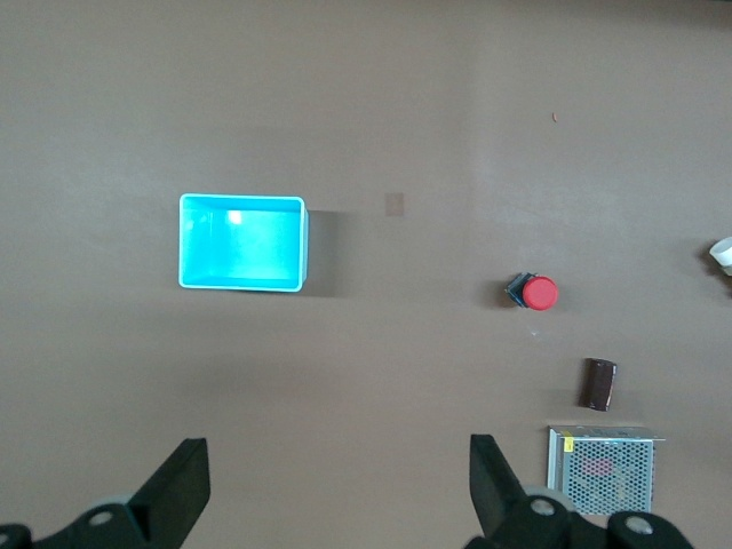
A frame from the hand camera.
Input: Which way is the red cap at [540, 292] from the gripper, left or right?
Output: That's right.
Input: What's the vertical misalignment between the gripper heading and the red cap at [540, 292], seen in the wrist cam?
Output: Go 0.019 m up.
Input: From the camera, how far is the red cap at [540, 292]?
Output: It's 0.492 m away.
